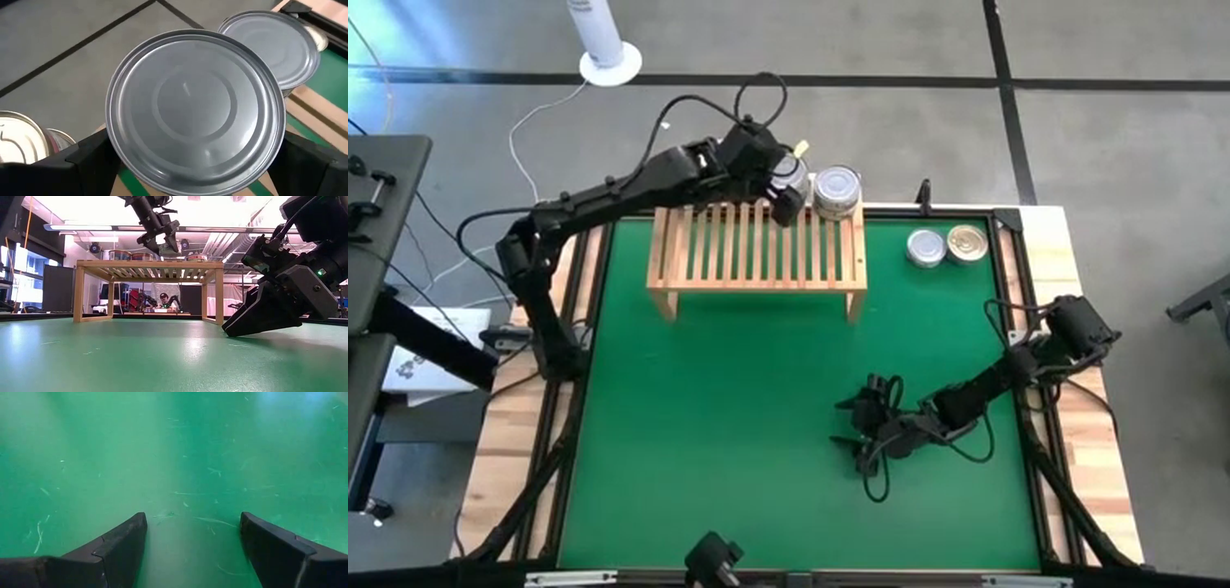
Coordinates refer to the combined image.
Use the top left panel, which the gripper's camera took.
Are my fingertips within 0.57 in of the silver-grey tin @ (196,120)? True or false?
False
